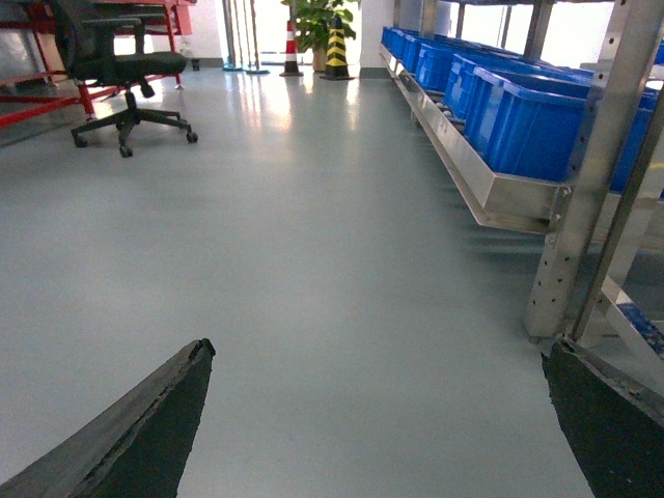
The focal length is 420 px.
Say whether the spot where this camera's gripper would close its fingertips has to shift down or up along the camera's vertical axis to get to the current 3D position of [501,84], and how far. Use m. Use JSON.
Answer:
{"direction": "up", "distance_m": 0.373}

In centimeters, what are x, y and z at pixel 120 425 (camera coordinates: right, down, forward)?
(-3.8, 2.9, 7.2)

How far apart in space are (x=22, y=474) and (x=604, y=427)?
0.10 meters

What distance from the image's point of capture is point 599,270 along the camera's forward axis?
828 millimetres

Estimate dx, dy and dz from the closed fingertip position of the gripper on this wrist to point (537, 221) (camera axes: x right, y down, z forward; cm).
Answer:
(39.4, -9.8, 73.8)

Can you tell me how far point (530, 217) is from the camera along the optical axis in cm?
83.8

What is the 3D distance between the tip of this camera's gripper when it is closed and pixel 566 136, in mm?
832

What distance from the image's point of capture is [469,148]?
0.94 meters

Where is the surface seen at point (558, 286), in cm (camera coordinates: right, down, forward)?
(44.6, 5.7, 84.1)

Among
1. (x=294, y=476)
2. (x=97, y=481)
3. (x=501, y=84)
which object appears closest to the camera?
(x=97, y=481)

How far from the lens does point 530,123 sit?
2.543 ft

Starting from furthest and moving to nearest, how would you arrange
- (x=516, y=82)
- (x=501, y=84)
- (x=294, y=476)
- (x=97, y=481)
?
(x=516, y=82) > (x=501, y=84) > (x=294, y=476) > (x=97, y=481)

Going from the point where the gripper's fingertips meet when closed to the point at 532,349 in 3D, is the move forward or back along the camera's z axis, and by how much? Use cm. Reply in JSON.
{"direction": "forward", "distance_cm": 82.1}

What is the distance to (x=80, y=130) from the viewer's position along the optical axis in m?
2.21

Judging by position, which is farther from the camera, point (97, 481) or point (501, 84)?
point (501, 84)

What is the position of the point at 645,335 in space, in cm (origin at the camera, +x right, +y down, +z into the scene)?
(50.0, 12.5, 67.4)

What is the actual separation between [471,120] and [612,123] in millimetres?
412

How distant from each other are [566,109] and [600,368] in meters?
0.81

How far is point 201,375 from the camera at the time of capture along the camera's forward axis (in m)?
0.10

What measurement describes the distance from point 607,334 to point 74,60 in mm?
2396

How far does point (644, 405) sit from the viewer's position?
0.07 meters

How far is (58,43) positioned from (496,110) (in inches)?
84.43

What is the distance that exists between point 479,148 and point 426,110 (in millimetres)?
538

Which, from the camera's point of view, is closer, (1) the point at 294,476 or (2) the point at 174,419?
(2) the point at 174,419

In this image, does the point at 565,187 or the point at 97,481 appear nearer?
the point at 97,481

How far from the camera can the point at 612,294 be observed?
29.91 inches

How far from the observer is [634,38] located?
609mm
